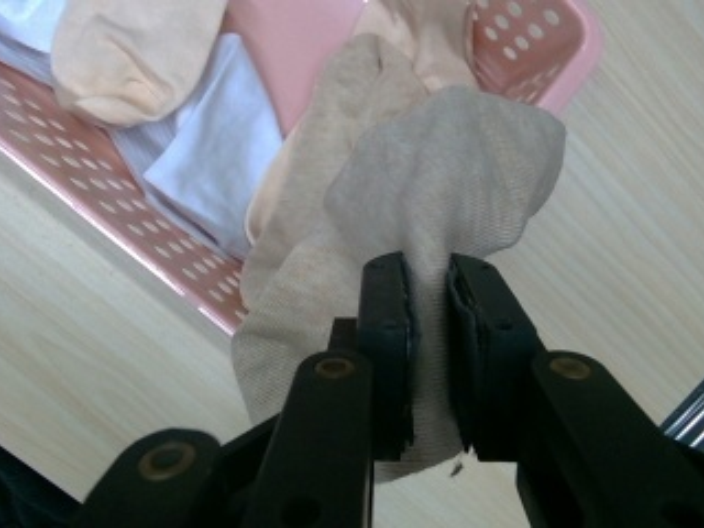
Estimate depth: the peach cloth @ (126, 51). The peach cloth @ (126, 51) sits about 24.6 cm away.
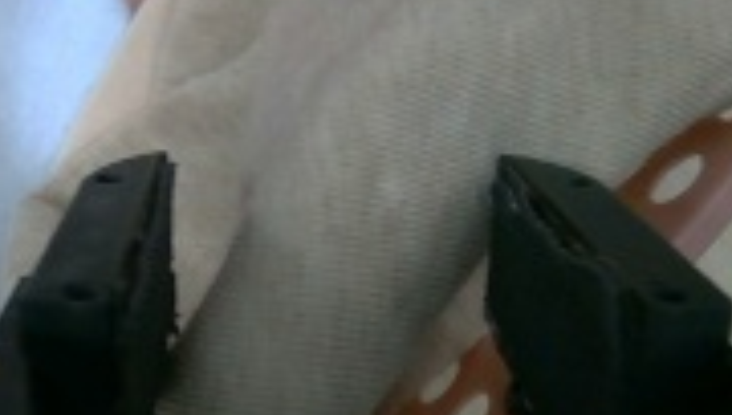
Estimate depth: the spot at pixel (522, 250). The spot at pixel (522, 250) sits about 9.0 cm away.
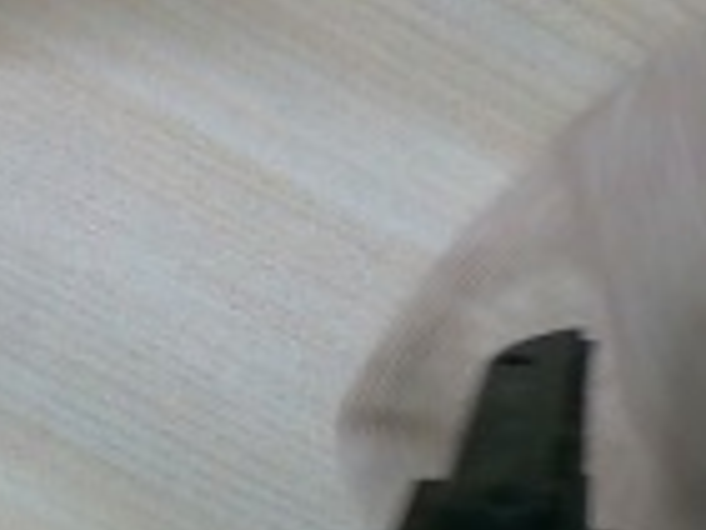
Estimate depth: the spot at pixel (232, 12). The spot at pixel (232, 12) sits about 16.2 cm away.
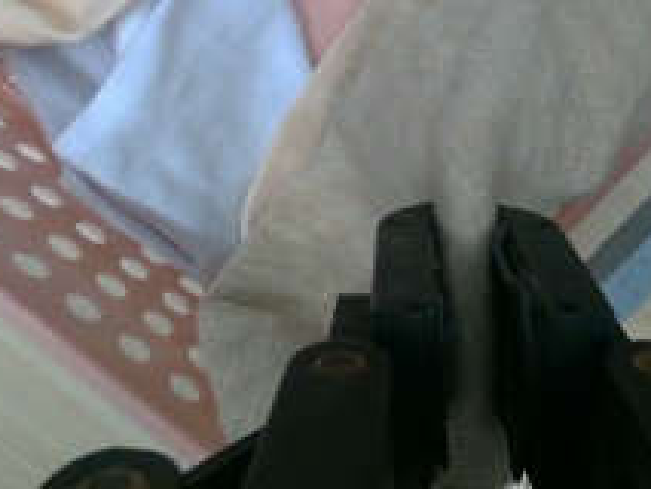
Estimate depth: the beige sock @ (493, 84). The beige sock @ (493, 84) sits about 12.4 cm away.
